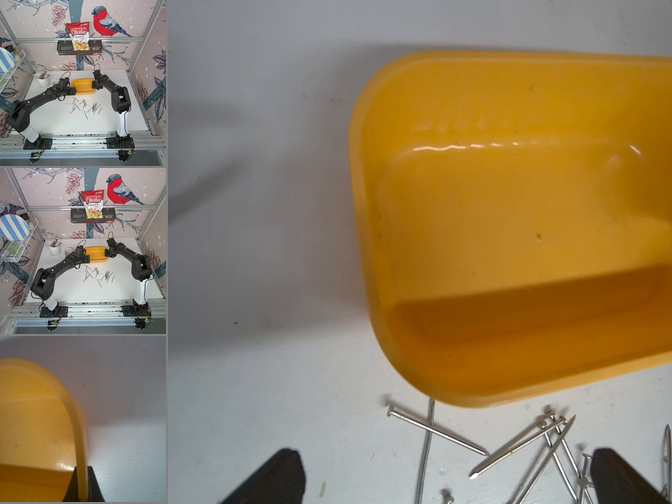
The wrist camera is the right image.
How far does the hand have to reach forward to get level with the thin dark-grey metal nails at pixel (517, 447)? 3.2in
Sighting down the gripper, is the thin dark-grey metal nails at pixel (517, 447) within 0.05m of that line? no
